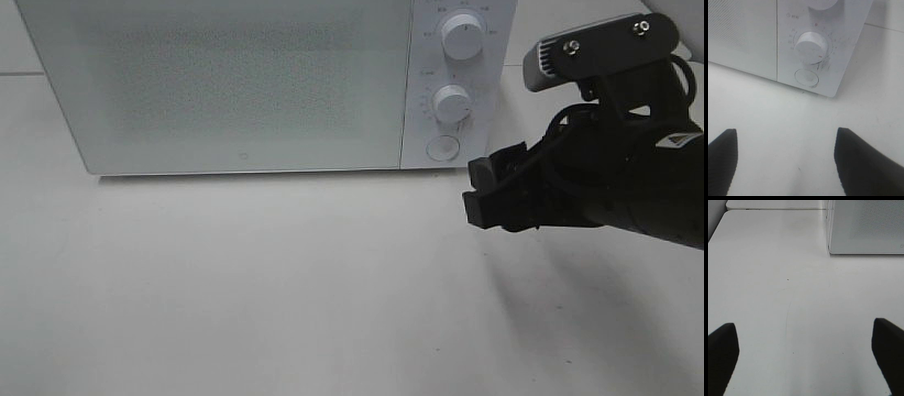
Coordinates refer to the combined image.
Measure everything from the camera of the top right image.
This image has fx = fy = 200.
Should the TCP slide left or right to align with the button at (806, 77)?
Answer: right
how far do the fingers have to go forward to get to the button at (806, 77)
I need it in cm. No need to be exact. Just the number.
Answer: 18
